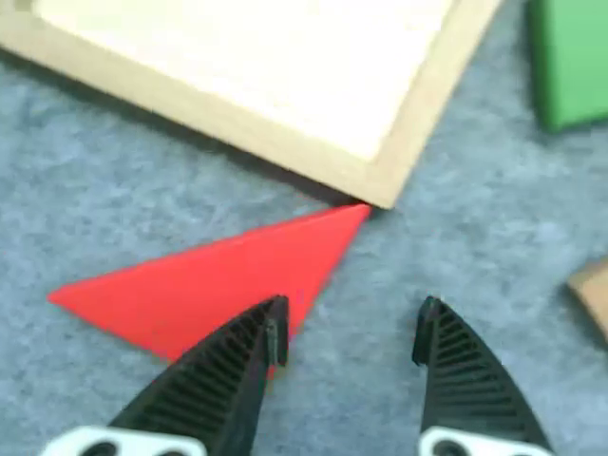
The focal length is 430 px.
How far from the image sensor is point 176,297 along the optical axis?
0.397 ft

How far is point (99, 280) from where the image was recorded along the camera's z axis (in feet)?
0.397

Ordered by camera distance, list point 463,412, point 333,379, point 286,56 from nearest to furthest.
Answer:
point 463,412 → point 286,56 → point 333,379

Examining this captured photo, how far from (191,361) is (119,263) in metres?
0.050

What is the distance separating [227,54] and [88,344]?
9.7 cm

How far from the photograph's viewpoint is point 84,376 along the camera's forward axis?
0.450 feet

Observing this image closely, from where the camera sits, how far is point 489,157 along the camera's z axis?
114 millimetres

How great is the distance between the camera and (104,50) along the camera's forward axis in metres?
0.104

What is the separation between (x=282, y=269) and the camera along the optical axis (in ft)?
0.385

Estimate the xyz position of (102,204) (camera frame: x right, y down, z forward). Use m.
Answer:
(-0.060, -0.007, 0.123)

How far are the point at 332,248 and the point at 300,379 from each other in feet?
0.153

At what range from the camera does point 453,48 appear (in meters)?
0.100

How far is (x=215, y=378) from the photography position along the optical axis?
9.1cm

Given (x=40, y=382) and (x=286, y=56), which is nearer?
(x=286, y=56)

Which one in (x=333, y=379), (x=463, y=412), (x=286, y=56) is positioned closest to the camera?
(x=463, y=412)

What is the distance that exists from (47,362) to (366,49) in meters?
0.134

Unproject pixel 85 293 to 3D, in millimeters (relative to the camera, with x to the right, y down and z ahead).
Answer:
(-64, 18, 121)

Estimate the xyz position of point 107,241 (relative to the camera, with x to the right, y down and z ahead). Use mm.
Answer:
(-60, 4, 125)

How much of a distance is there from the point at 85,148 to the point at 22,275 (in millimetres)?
45

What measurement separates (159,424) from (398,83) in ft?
0.300

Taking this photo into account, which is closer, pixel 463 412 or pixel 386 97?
pixel 463 412

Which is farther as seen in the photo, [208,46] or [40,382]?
[40,382]

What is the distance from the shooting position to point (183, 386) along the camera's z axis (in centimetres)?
8.7
